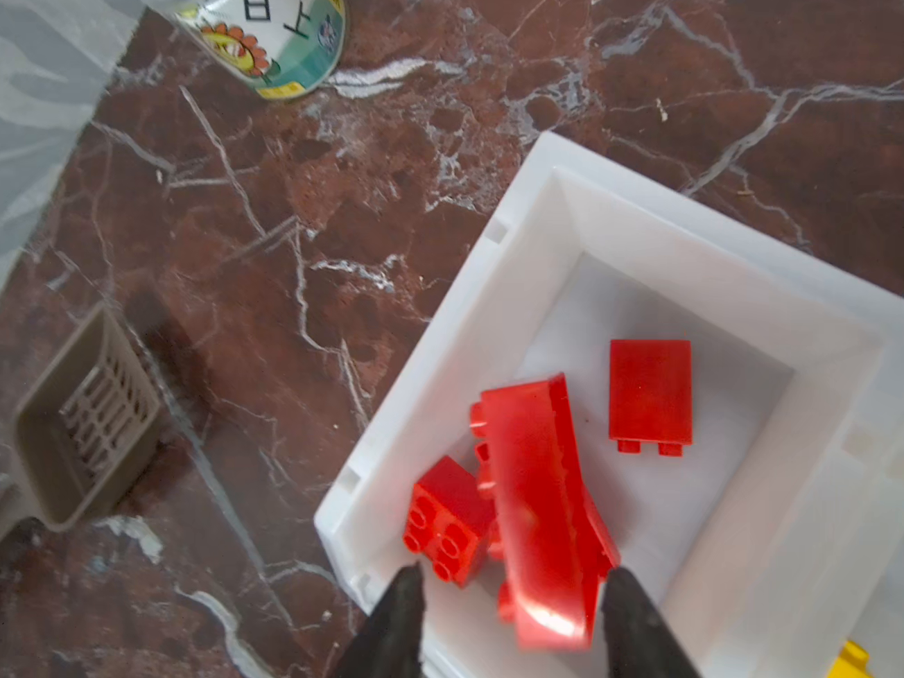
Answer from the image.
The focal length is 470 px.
forward gripper travel left to the blurred red brick located at <543, 514> (cm):
4.7
sideways offset of the blurred red brick located at <543, 514> from fingertips (cm; count left as positive):
-1.3
